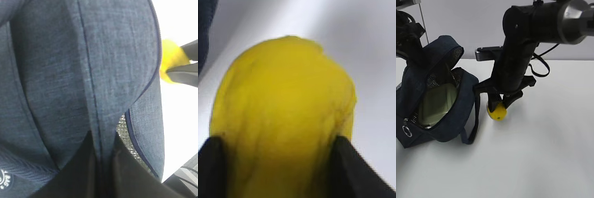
Would you say the spot at pixel x=343, y=158 sits under 6 centimetres away from the camera? (Y/N)
Answer:
N.
Give me the depth of the spot at pixel x=198, y=196.
Answer:
8.6 centimetres.
Is the spot at pixel x=219, y=108 located more distant from the camera compared to the spot at pixel x=377, y=155? (Y/N)
Answer:
N.
Of the spot at pixel x=296, y=19 and the spot at pixel x=323, y=79, which sits deeper in the scene?
Answer:
The spot at pixel x=296, y=19.
camera to the spot at pixel x=331, y=143 distance pls
Answer:
11.6 centimetres.
